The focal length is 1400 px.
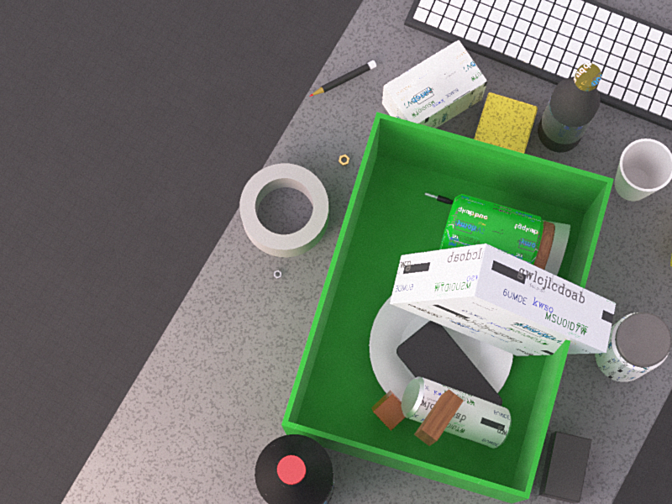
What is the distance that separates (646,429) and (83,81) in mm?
1327

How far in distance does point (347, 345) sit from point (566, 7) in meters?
0.552

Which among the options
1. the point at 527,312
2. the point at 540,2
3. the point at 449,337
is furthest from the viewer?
the point at 540,2

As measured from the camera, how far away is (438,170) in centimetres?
187.5

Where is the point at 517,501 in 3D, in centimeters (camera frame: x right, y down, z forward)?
(22.4, 30.9, 173.4)

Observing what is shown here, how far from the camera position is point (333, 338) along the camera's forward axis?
1.837 meters

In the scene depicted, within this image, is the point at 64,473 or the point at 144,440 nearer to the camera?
the point at 144,440

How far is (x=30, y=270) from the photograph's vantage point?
256.9 cm

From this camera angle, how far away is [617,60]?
189.9 cm

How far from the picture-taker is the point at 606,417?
5.960ft

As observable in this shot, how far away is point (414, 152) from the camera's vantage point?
1.824m

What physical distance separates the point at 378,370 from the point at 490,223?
0.823 ft

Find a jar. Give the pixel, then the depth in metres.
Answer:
(635,347), 1.692 metres

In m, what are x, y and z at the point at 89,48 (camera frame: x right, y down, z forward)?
(-0.467, -0.385, 2.658)

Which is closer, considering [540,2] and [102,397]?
[540,2]

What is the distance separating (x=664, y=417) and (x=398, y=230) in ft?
2.873

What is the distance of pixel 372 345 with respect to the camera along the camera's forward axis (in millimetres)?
1814

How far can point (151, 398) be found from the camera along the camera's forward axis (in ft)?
5.988
